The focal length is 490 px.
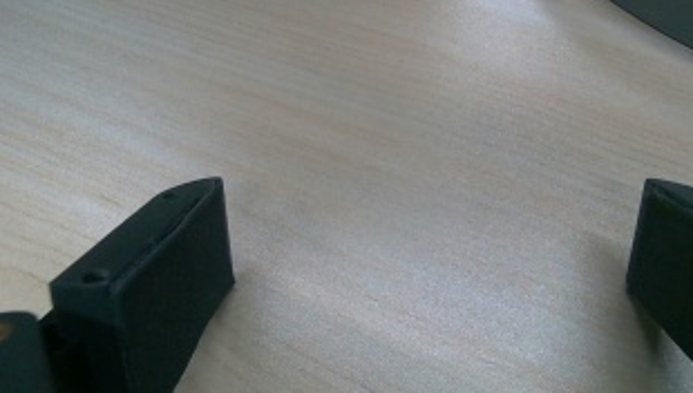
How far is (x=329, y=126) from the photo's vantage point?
127mm

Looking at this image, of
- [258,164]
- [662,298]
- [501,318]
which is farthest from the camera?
[258,164]

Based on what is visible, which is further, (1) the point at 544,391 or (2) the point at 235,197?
(2) the point at 235,197

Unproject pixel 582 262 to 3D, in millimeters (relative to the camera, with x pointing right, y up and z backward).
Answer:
(53, -15, -105)

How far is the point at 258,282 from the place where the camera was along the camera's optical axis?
0.109 metres

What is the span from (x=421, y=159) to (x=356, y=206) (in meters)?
0.020

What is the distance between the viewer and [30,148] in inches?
5.12

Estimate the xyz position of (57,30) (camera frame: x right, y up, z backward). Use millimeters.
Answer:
(-87, 50, -150)

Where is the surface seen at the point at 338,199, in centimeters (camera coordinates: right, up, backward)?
(-0.2, -0.1, -11.7)

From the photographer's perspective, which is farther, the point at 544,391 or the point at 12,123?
the point at 12,123

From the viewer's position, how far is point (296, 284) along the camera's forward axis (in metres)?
0.108

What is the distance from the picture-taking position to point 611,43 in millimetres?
133

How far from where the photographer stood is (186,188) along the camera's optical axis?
0.278 feet

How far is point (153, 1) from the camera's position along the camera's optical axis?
6.03 inches

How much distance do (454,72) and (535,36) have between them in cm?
2.8

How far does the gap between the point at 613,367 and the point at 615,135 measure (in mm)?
58

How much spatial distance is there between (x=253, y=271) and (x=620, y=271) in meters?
0.081

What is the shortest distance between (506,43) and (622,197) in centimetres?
5.5

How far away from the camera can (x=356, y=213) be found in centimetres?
11.5

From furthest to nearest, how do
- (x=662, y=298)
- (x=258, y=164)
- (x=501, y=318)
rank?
1. (x=258, y=164)
2. (x=501, y=318)
3. (x=662, y=298)

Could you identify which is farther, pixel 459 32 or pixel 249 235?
pixel 459 32

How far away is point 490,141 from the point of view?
0.121 m
